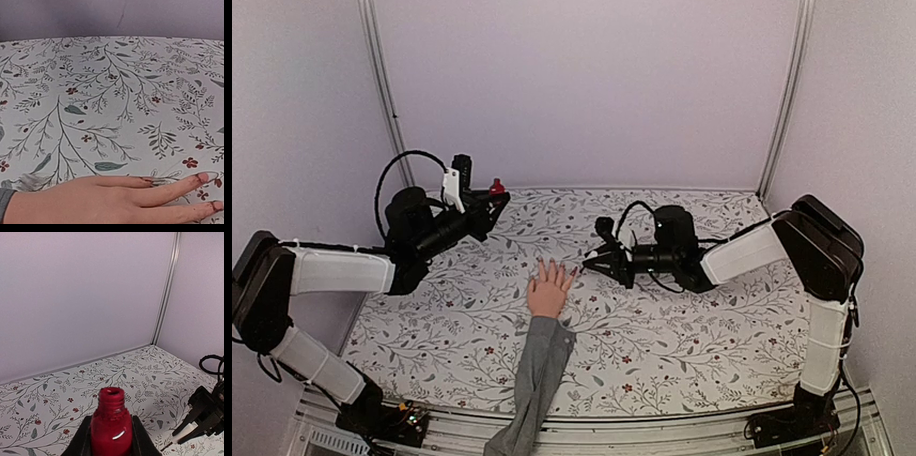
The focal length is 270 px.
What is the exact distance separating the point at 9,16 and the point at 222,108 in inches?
20.81

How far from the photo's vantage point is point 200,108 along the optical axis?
37.2 cm

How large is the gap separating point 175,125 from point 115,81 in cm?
13.3

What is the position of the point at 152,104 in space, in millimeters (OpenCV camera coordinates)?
(57, -10, 373)

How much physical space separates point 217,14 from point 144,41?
240mm

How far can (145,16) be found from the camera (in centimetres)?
63.7

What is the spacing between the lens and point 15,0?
0.577 metres

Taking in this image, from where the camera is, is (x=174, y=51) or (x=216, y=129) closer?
(x=216, y=129)

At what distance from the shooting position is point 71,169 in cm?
27.5

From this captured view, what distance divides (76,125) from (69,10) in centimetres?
38.4

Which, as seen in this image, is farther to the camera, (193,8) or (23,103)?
(193,8)

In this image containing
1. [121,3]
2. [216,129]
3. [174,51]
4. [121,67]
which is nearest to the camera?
[216,129]

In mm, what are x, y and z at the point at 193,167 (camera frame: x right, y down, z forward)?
(90, 61, 279)

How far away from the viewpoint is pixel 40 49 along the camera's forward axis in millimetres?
526

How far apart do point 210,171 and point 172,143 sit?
5.8cm

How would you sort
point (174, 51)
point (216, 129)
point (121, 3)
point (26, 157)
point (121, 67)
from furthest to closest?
1. point (121, 3)
2. point (174, 51)
3. point (121, 67)
4. point (216, 129)
5. point (26, 157)

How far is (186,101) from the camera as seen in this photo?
0.385 metres

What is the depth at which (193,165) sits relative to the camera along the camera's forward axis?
0.918ft

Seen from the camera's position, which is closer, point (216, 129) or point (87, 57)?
point (216, 129)

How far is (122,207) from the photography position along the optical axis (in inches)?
7.91

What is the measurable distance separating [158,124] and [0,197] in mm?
215

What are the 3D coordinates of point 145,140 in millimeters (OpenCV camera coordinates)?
(40, 34, 313)

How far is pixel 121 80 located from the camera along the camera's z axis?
1.397 feet
